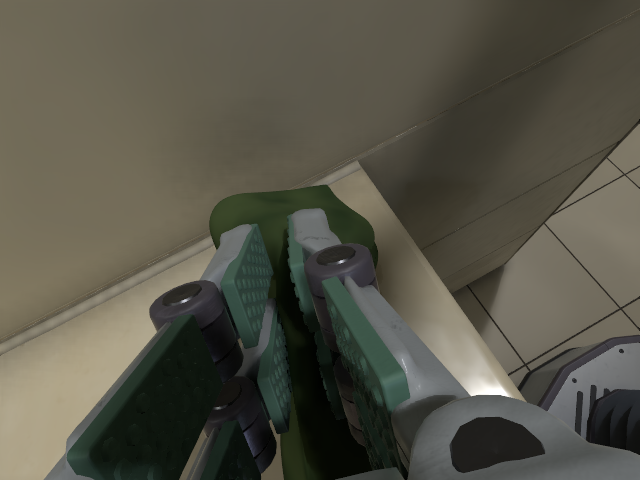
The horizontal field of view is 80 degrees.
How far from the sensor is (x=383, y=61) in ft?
0.684

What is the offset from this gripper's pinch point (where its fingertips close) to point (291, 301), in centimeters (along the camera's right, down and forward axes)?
(0.0, -0.1, -0.1)

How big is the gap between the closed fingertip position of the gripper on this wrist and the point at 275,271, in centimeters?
1.8

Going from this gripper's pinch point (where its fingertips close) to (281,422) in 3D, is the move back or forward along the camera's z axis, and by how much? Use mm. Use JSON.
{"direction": "back", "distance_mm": 20}

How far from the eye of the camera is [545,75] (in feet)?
1.006

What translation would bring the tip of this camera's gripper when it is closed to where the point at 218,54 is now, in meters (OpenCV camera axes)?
(-0.033, -0.098, 0.033)

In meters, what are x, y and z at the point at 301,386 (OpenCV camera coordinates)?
(-0.006, 0.044, 0.115)

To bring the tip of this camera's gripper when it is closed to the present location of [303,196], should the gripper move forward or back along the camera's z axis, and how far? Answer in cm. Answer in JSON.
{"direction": "forward", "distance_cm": 6.7}

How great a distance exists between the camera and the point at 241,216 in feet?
0.545

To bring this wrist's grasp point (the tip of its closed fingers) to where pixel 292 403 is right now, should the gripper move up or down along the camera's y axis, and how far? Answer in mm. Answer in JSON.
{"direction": "down", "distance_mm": 37}

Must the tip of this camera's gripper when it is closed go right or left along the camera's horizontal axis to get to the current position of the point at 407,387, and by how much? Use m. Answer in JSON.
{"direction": "right", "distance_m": 0.021}

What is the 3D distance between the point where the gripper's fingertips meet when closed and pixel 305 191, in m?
0.085

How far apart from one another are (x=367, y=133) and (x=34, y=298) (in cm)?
23.3

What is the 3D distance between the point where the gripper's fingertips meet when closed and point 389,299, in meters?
0.125

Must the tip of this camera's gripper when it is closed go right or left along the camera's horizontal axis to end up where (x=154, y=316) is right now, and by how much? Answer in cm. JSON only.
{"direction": "left", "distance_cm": 2.6}

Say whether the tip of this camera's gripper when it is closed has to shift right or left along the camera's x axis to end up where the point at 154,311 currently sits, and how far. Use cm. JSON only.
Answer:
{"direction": "left", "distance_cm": 2.7}

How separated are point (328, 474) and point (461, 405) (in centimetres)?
8.0

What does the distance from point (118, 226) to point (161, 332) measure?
164 mm

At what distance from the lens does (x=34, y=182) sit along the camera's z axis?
0.168m

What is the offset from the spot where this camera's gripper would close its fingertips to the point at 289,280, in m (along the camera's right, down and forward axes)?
(-0.001, -0.007, 0.003)
